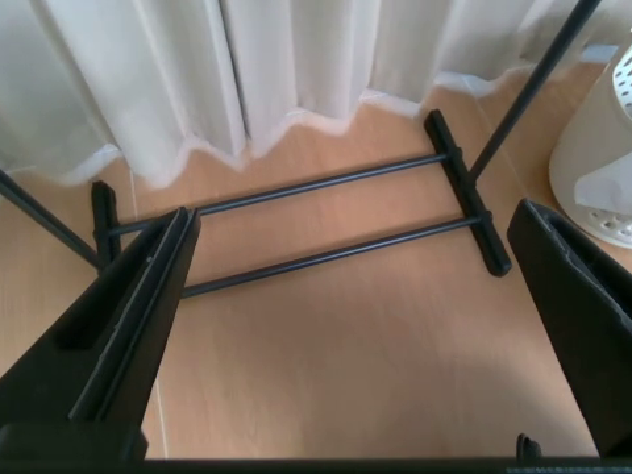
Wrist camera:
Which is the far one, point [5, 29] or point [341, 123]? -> Point [341, 123], by depth.
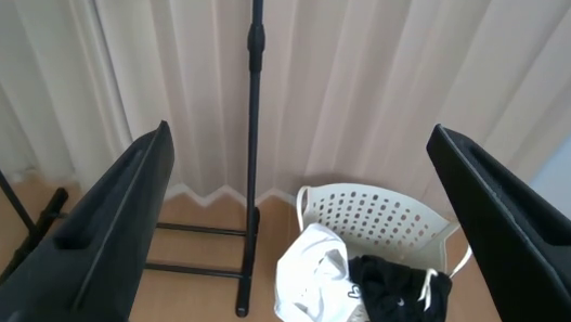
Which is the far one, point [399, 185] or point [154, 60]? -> Point [399, 185], by depth.
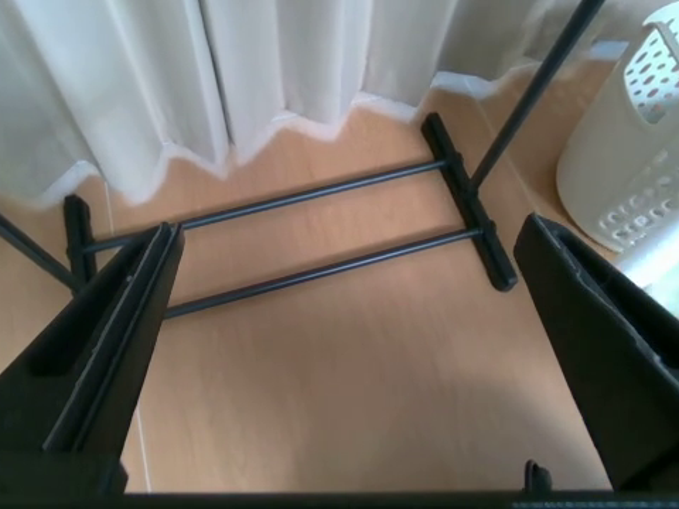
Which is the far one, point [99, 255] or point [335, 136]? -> Point [335, 136], by depth.
